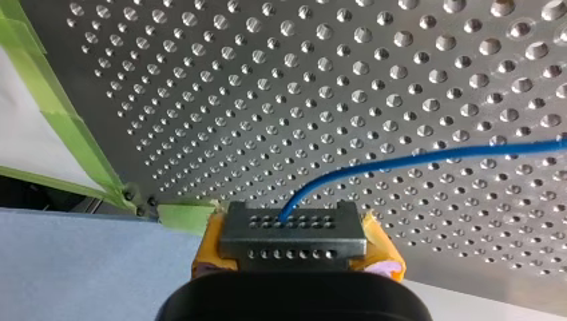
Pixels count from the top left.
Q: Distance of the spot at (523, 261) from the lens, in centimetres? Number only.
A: 31.0
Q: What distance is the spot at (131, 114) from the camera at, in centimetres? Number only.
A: 32.3
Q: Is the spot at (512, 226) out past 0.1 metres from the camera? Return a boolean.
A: true
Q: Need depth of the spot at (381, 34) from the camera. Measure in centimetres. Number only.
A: 20.4
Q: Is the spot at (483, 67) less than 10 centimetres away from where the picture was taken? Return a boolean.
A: false
